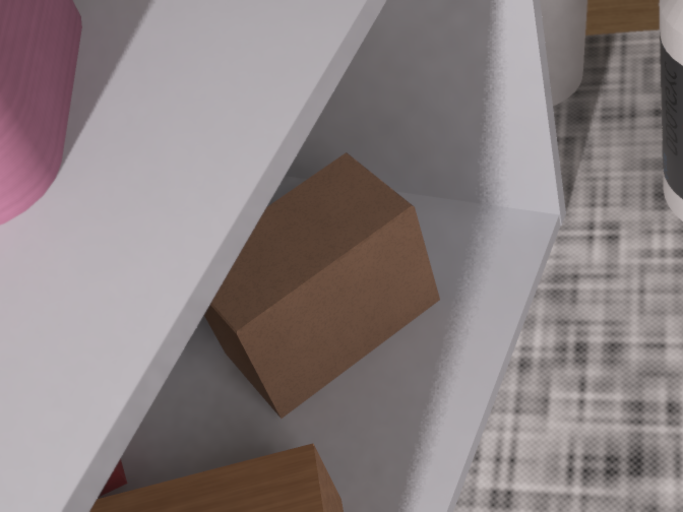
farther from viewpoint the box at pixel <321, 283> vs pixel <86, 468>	the box at pixel <321, 283>
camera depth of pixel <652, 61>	56.7 cm
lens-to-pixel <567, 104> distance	56.1 cm
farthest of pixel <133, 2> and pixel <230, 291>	pixel <230, 291>
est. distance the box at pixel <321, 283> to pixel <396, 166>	11.3 cm
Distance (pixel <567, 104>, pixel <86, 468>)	41.3 cm
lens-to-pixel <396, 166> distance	52.2 cm
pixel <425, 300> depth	47.9 cm
